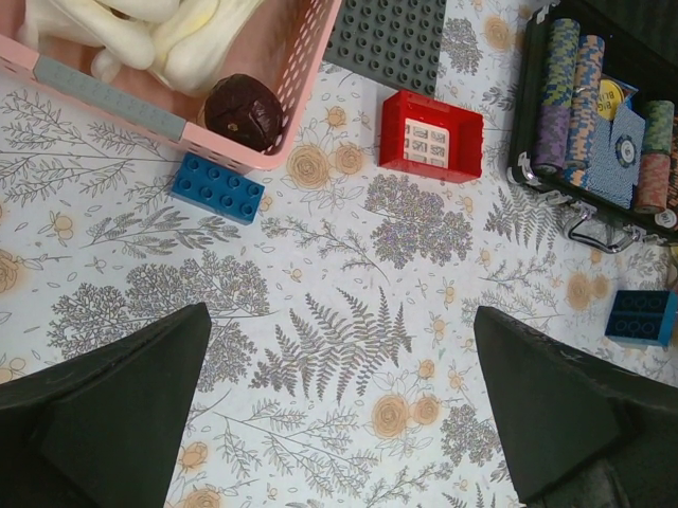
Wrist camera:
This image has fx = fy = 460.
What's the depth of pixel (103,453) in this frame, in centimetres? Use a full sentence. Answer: The depth of pixel (103,453) is 8.6 centimetres.
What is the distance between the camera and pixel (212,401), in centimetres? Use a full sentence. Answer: The distance from the camera to pixel (212,401) is 35.1 centimetres.
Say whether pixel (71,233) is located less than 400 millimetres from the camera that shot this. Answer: Yes.
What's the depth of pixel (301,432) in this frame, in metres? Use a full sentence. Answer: From the viewpoint of this photo, pixel (301,432) is 0.380 metres away.
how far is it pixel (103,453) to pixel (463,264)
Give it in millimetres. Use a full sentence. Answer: A string stretched from pixel (103,453) to pixel (463,264) would measure 417 millimetres.
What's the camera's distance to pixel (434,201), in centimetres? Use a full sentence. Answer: From the viewpoint of this photo, pixel (434,201) is 45.5 centimetres away.
